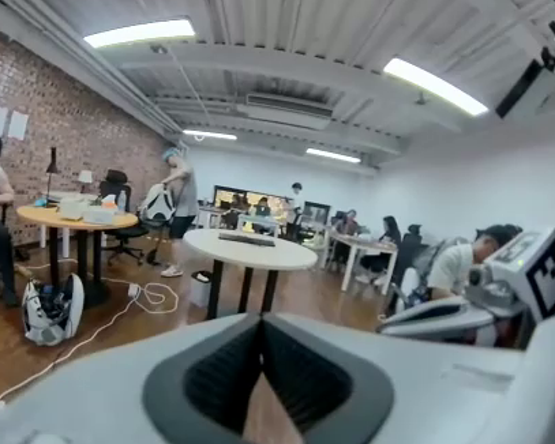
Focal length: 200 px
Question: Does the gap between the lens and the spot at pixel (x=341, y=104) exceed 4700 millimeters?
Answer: no

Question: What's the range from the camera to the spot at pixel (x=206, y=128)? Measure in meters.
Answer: 4.544 meters

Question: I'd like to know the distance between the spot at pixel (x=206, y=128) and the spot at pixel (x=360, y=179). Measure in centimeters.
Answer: 398.8 centimeters

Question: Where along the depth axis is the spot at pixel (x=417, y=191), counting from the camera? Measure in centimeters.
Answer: 346.5 centimeters

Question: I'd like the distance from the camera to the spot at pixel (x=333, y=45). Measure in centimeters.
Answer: 182.6 centimeters

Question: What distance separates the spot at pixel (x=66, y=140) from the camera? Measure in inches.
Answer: 68.1 inches

